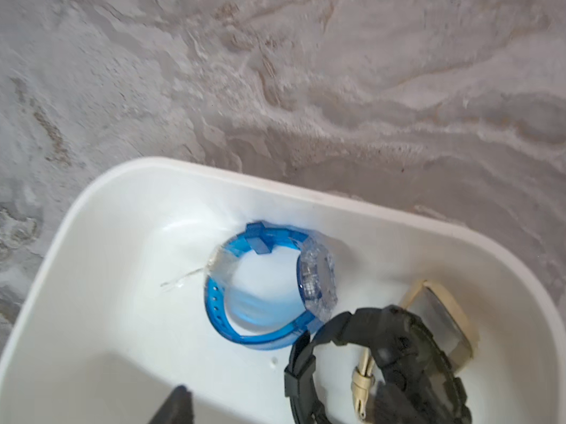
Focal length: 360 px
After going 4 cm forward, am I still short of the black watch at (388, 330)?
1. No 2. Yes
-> 2.
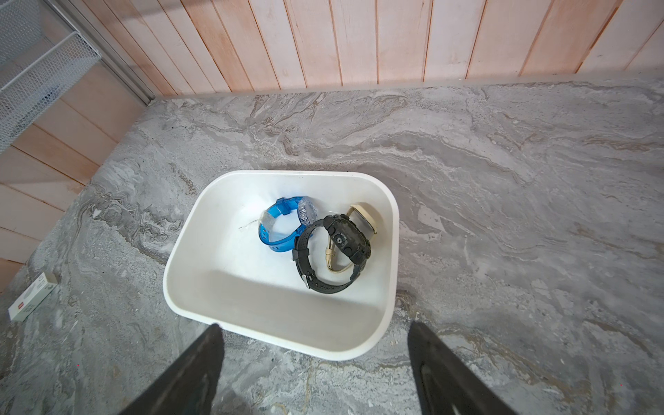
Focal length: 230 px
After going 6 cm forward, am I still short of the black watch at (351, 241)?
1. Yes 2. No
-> 1.
